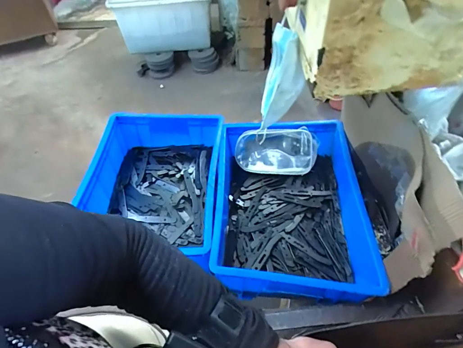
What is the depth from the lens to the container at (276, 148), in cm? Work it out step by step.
Edges: (234, 154), (317, 150)
True size across the view ≈ 21.2 cm
Apparent size = sqrt((317 - 234)^2 + (154 - 150)^2) = 83 px
Focal length ≈ 290 px
Depth = focal length * true size / apparent size = 290 * 21.2 / 83 = 74.1 cm
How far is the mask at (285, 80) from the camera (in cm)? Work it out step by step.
Edges: (284, 16), (265, 129)
True size across the view ≈ 18.4 cm
Apparent size = sqrt((284 - 265)^2 + (129 - 16)^2) = 115 px
Depth = focal length * true size / apparent size = 290 * 18.4 / 115 = 46.4 cm
